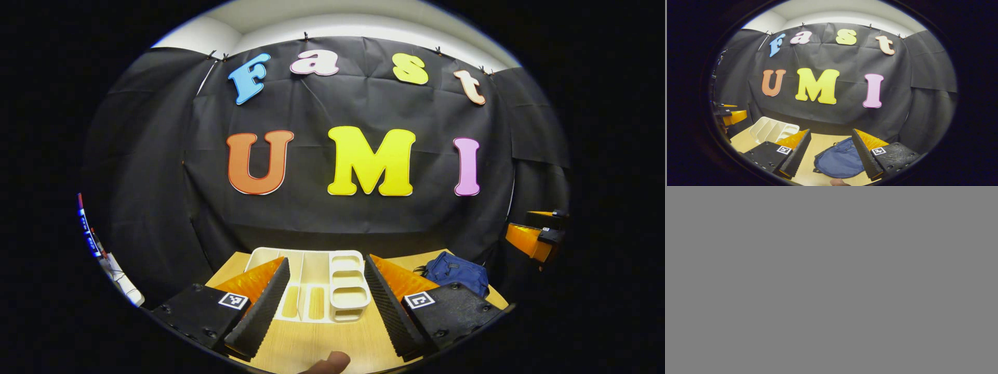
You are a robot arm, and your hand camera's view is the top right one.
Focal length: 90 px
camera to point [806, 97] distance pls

around 24.8 inches

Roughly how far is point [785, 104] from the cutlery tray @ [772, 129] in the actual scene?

around 10.6 inches

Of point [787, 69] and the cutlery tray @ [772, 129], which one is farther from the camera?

point [787, 69]

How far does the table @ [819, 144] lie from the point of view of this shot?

around 20.6 inches

